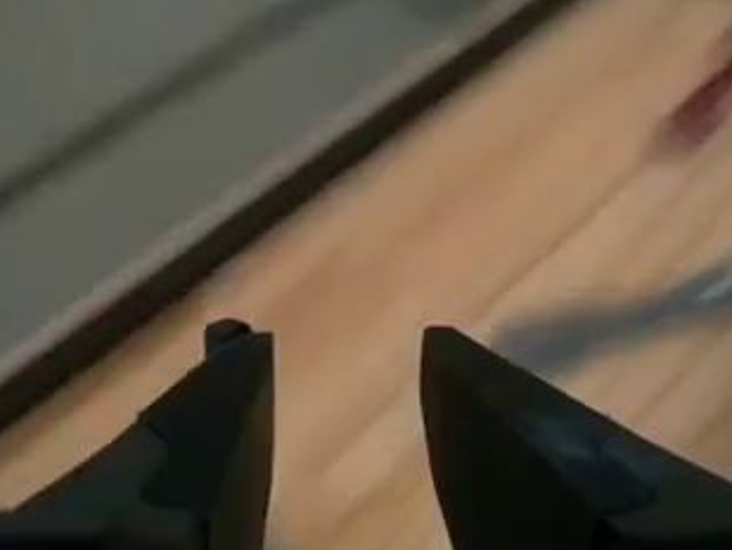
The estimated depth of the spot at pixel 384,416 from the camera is 38 centimeters.
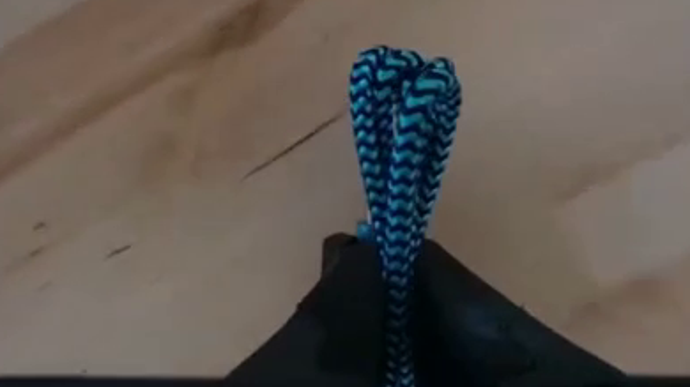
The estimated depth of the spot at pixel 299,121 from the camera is 12 centimeters.
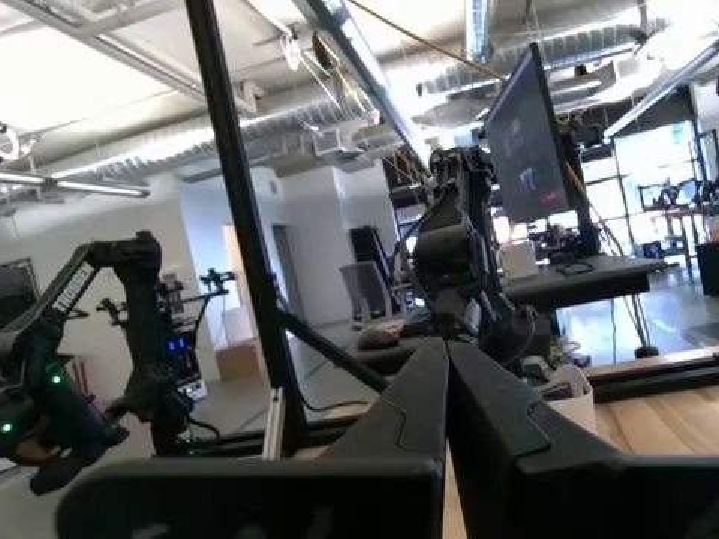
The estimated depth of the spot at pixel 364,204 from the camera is 571 centimeters.
